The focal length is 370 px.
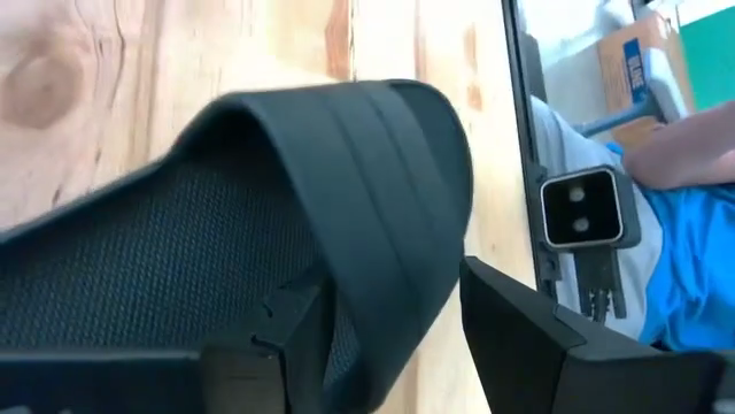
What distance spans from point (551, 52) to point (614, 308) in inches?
103.85

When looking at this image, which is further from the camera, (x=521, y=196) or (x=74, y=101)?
(x=521, y=196)

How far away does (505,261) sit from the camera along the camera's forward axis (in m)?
0.226

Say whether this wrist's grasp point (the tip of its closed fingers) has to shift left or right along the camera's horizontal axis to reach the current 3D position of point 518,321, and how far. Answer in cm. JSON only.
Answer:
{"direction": "right", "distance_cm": 1.8}

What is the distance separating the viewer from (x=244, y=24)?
0.159 meters

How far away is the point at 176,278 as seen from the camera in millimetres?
120

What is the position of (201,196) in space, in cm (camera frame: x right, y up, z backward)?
(-5.9, 0.5, -13.0)

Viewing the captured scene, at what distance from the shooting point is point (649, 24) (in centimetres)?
255.9

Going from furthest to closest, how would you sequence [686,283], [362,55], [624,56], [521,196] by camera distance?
[624,56], [686,283], [521,196], [362,55]

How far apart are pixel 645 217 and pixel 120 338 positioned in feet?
2.539

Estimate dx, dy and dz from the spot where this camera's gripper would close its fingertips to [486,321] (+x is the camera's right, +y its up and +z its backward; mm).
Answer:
(16, -6, 25)

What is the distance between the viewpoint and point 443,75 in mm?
230

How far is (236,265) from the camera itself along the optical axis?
13.1cm

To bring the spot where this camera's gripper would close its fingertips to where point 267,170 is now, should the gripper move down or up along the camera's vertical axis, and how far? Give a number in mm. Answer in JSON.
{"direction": "up", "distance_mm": 34}

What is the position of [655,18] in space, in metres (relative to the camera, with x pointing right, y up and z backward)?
(1.962, 1.314, -2.531)

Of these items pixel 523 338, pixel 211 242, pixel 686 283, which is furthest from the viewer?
pixel 686 283

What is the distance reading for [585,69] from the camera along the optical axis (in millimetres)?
2636

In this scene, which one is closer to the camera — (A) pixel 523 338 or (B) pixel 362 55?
(A) pixel 523 338

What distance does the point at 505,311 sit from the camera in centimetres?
7.5

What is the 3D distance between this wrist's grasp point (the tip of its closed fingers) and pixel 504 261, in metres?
0.138

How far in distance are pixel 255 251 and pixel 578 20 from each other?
339.9cm

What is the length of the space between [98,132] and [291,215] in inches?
2.72

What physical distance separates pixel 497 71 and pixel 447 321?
0.182 metres

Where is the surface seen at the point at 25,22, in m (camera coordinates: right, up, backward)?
(-0.108, 0.059, -0.116)

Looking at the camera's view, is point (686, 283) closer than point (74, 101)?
No

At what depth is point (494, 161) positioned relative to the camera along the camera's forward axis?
0.241m

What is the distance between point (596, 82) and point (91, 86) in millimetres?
3247
